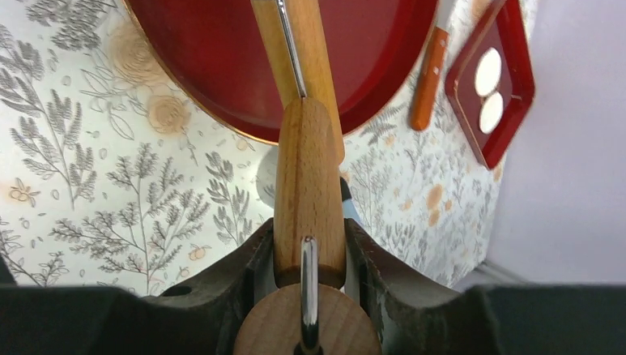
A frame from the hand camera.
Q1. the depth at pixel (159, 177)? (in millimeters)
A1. 255 millimeters

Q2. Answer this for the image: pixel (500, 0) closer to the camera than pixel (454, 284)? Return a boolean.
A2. true

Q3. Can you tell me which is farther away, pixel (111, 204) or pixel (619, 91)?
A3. pixel (619, 91)

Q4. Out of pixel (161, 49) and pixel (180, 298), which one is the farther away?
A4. pixel (161, 49)

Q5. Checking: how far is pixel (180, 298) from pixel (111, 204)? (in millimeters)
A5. 235 millimeters

